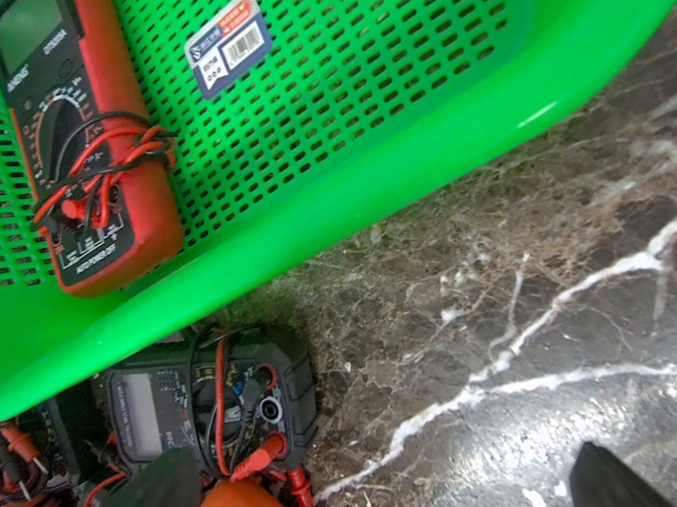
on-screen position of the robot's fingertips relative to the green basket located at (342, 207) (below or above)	Below.
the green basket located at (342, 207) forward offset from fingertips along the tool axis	3.9 cm.
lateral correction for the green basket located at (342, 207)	Left.
